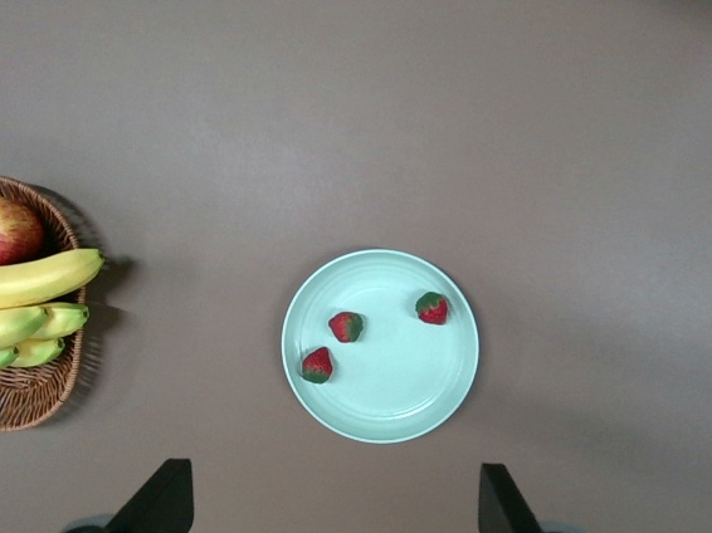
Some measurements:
From the wrist camera view, how far is the plate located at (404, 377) from the fingertips? Give it in cm. A rough figure will do.
=> 35 centimetres
How far are the pincers' tips from the small red strawberry located at (347, 323)? Give it in cm. A rough figure will do.
=> 32 centimetres
